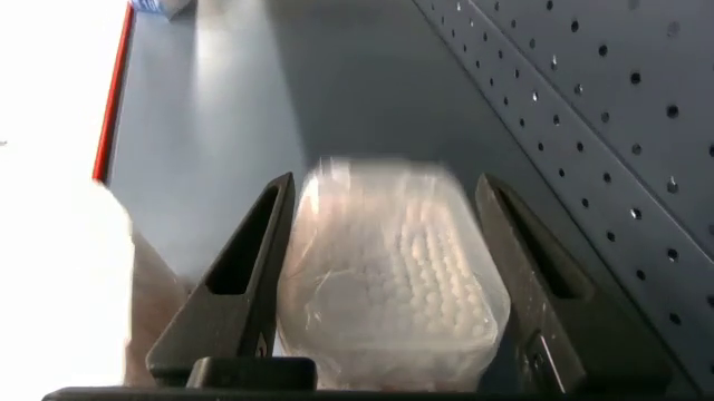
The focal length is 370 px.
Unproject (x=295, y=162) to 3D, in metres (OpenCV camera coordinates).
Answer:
(-0.043, -0.028, 0.257)

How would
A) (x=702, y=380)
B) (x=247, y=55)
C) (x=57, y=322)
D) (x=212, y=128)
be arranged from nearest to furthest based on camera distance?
(x=57, y=322)
(x=702, y=380)
(x=212, y=128)
(x=247, y=55)

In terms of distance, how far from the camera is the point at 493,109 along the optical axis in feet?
0.974

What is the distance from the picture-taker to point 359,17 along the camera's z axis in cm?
37.6

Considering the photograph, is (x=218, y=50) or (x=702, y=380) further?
(x=218, y=50)

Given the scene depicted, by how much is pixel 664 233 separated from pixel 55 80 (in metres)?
0.460

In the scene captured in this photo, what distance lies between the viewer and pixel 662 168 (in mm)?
179

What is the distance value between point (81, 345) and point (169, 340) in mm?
61

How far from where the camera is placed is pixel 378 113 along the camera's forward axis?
289mm

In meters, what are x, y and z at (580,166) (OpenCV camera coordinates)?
(0.142, -0.022, 0.224)

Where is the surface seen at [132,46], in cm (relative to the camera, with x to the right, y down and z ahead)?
(-20.9, -14.7, 33.4)

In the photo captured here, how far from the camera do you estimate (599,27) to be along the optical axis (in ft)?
0.661

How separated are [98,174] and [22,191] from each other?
0.403 feet

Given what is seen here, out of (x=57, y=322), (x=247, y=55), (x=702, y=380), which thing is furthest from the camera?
(x=247, y=55)

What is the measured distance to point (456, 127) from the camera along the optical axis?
0.281 meters

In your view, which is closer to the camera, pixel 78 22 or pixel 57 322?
pixel 57 322

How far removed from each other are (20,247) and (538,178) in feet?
0.925

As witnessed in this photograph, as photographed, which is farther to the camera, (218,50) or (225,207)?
(218,50)

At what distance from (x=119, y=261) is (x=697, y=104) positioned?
250mm

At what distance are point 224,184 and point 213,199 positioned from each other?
0.045 ft

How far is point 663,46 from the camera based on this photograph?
0.172 meters

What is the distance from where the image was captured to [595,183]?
21.6 centimetres

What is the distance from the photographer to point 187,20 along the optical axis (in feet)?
1.198
